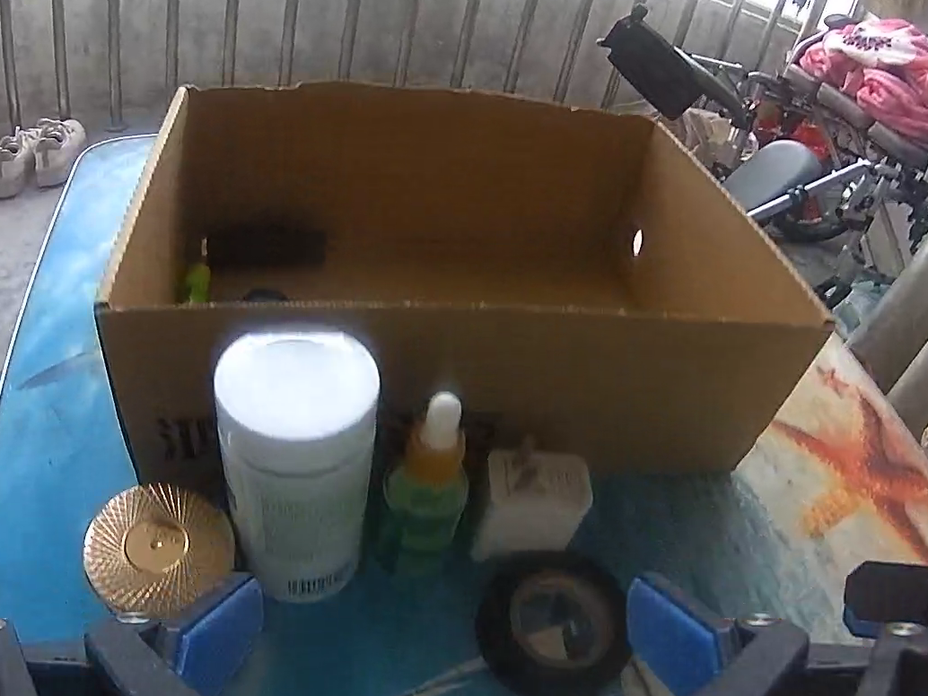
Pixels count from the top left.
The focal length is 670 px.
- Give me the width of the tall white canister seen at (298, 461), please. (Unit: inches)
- That'd be about 1.8 in.
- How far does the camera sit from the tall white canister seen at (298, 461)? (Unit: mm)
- Roughly 181 mm.
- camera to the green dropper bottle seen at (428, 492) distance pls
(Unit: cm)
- Looks like 22.7 cm.
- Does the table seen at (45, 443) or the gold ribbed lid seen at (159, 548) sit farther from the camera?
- the table
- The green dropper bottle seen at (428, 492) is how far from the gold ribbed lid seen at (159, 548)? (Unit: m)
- Looks like 0.094 m.
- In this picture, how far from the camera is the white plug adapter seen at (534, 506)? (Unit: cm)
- It's roughly 24.6 cm from the lens.
